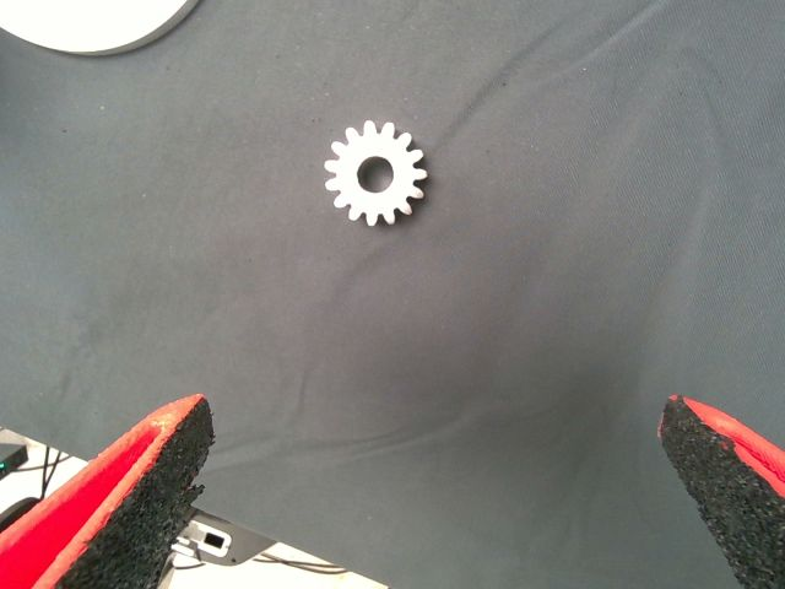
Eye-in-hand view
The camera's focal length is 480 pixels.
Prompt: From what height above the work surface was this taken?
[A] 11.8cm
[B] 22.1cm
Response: [B] 22.1cm

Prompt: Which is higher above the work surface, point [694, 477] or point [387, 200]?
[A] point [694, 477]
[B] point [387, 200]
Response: [A] point [694, 477]

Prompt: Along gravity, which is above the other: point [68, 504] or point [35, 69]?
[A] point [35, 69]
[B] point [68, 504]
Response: [B] point [68, 504]

